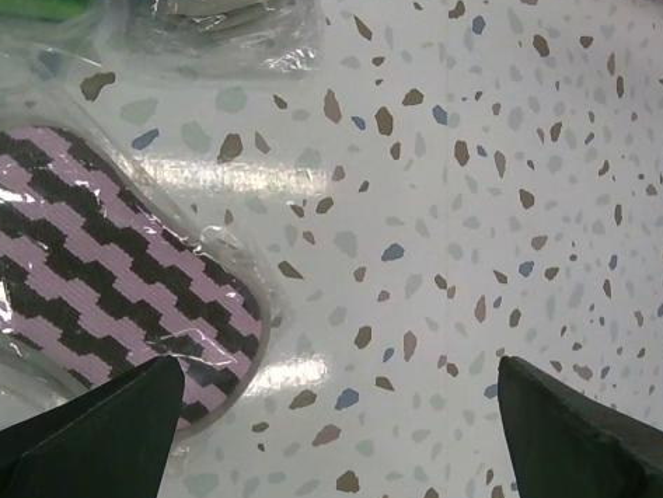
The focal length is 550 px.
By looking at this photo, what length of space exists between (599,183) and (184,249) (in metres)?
0.395

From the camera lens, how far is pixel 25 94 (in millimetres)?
271

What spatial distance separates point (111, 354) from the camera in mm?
235

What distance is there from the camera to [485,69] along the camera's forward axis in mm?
417

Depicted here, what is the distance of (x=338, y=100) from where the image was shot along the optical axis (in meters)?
0.354

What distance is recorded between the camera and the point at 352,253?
1.176 feet

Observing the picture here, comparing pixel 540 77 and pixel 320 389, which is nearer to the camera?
pixel 320 389

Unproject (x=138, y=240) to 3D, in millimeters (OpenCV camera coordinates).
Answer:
(-83, -3, 241)

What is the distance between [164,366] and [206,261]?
0.122m

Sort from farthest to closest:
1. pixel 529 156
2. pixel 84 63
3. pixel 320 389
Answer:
pixel 529 156 > pixel 320 389 > pixel 84 63

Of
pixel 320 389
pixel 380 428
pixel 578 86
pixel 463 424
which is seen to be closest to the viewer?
pixel 320 389

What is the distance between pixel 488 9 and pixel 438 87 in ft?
0.276

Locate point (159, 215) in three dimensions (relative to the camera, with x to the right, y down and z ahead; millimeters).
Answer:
(-78, -15, 253)

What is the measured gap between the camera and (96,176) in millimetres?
236

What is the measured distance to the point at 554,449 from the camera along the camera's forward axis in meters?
0.102

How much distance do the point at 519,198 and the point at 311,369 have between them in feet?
0.725

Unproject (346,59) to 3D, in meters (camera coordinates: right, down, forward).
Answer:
(0.010, -0.121, 0.357)

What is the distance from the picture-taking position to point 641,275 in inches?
20.54

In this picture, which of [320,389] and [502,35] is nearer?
[320,389]

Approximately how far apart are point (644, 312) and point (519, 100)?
0.261 m

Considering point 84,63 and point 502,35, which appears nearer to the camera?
point 84,63

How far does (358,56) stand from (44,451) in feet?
1.059

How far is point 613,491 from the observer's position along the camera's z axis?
0.078 metres
